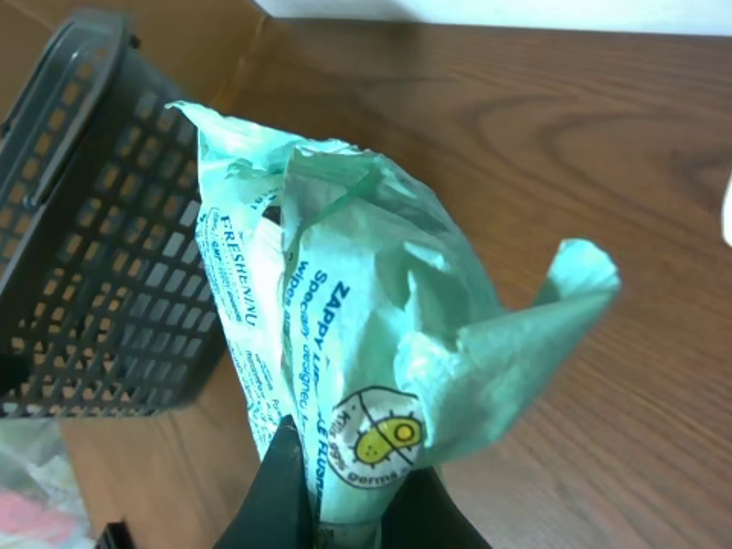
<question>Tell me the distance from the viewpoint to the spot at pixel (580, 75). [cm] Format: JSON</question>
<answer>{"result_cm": 44.4}</answer>
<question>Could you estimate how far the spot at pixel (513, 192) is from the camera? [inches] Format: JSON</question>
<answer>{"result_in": 17.6}</answer>
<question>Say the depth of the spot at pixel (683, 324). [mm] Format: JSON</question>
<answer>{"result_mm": 339}</answer>
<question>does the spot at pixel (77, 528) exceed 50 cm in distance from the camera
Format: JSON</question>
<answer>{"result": true}</answer>
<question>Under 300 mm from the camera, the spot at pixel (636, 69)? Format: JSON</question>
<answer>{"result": false}</answer>
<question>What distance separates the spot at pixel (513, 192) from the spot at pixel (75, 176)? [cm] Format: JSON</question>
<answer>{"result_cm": 37.4}</answer>
